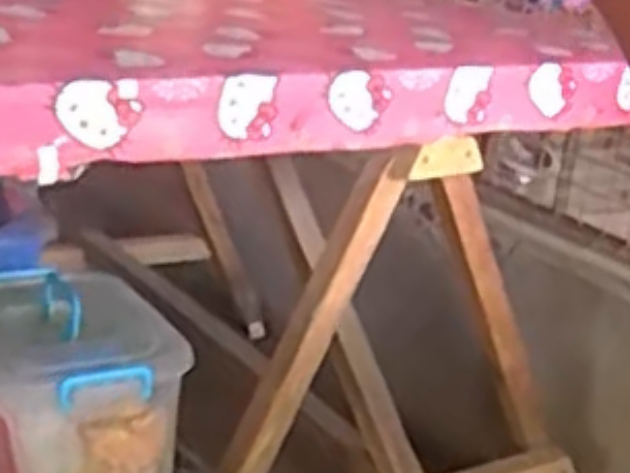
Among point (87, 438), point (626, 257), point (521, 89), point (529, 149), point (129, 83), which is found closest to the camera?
point (129, 83)

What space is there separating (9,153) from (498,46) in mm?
794

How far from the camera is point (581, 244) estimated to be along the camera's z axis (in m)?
1.974

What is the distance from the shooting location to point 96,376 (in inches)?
52.16

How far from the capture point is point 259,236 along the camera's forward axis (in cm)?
270.0

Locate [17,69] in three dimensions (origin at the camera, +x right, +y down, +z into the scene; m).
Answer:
(-0.286, -0.161, 1.175)

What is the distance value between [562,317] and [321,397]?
446 mm

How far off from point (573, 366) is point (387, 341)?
430mm

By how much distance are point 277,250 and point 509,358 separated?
1.001 m

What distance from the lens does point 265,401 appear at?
1600mm

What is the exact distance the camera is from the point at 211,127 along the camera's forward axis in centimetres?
124.3

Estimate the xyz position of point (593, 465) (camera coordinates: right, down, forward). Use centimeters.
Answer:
(45.3, 37.3, 192.4)

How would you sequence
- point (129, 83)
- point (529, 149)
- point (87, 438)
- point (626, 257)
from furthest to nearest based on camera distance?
point (529, 149) → point (626, 257) → point (87, 438) → point (129, 83)

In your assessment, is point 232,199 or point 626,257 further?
point 232,199

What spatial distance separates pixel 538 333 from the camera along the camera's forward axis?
203.2 centimetres

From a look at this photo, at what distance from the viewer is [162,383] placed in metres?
1.388

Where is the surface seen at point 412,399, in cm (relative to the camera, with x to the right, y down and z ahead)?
(18.2, 30.6, 223.7)

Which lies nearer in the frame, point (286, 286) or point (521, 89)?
point (521, 89)

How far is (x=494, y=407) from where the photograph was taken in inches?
82.79

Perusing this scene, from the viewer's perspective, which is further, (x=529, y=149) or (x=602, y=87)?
(x=529, y=149)

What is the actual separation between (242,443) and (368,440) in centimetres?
22.8

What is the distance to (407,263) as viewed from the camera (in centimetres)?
225.7

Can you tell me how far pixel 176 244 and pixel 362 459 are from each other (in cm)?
108.7
